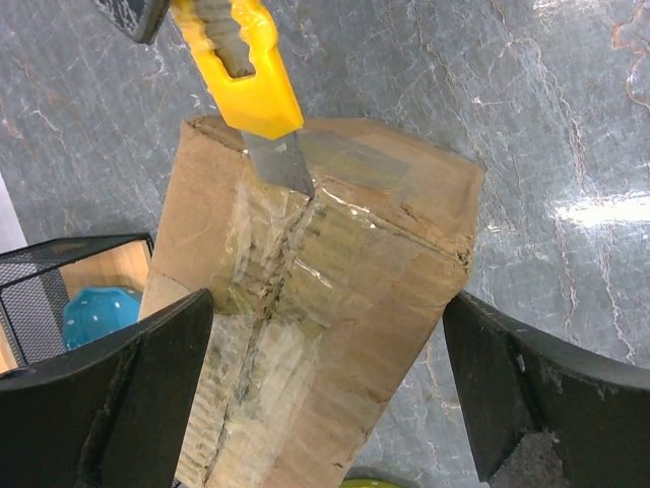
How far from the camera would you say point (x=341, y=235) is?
The camera is 12.0 cm from point (x=341, y=235).
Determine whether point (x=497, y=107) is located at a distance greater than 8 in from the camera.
Yes
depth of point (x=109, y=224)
About 46.5 cm from the camera.
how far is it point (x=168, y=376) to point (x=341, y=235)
Straight line: 6.3 cm.
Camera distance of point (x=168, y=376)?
That's 10.9 cm.
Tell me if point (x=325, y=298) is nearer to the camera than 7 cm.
No
